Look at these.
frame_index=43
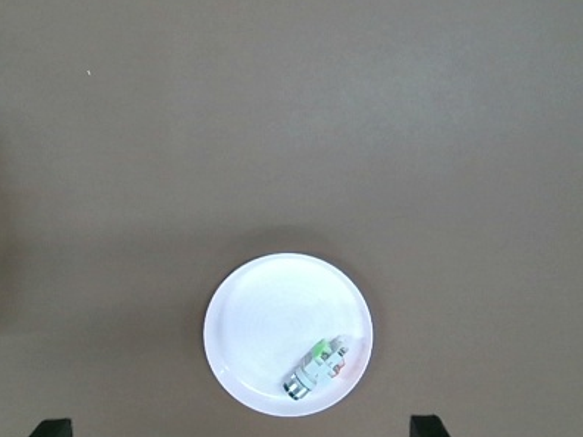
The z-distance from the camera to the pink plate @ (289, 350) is 25.1 inches.
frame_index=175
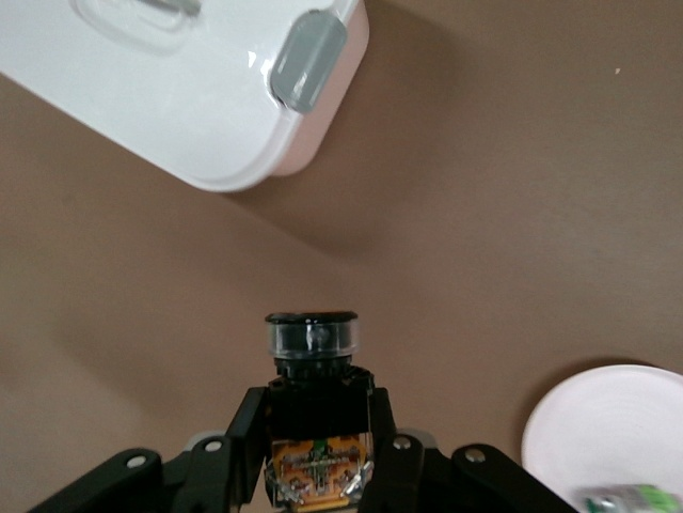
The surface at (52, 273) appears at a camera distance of 21.6 inches.
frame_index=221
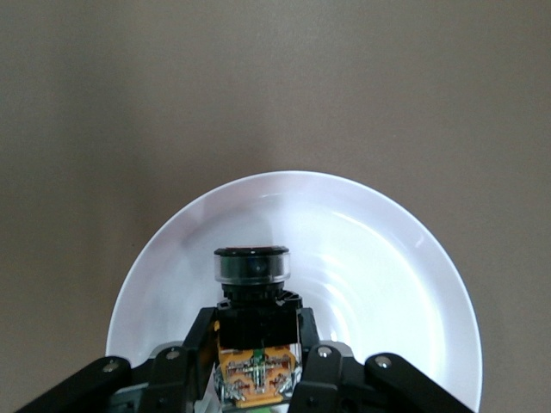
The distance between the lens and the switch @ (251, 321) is 5.6 inches.
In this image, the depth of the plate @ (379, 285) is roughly 7.0 inches.
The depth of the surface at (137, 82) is 7.7 inches.
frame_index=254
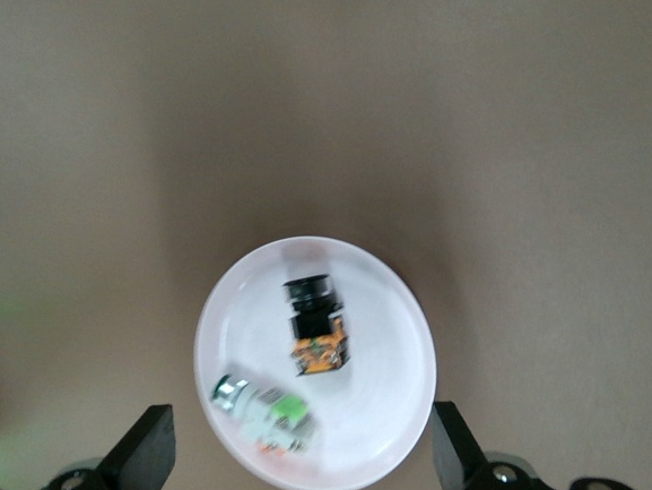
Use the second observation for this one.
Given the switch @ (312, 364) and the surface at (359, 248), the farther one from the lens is the surface at (359, 248).
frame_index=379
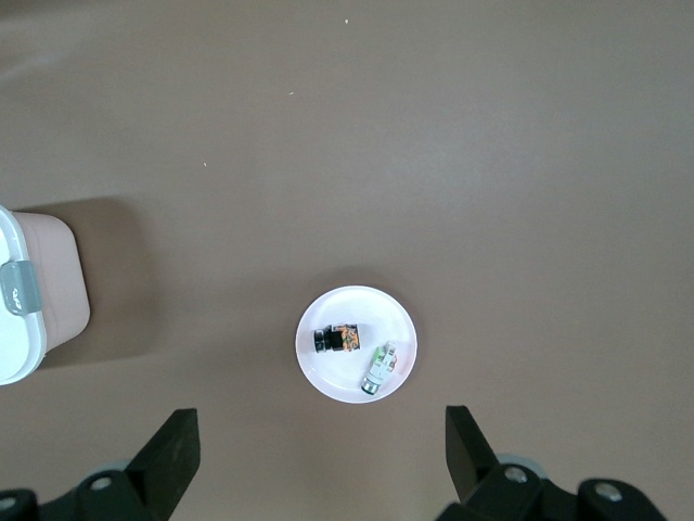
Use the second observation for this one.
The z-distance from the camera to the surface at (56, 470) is 22.7 inches.
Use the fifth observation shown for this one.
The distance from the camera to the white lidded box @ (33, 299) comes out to 20.2 inches.
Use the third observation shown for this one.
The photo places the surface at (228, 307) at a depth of 5.8 inches.
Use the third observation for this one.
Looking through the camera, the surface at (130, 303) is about 6.5 inches away.
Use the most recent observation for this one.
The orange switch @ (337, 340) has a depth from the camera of 24.8 inches.
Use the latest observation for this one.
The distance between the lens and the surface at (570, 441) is 25.9 inches.
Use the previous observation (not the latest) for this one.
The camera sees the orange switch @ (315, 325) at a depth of 12.0 inches.
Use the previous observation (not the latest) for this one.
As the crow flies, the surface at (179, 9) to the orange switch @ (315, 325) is 11.7 inches.
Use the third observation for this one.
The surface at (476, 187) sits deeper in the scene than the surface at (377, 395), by 3.6 inches.
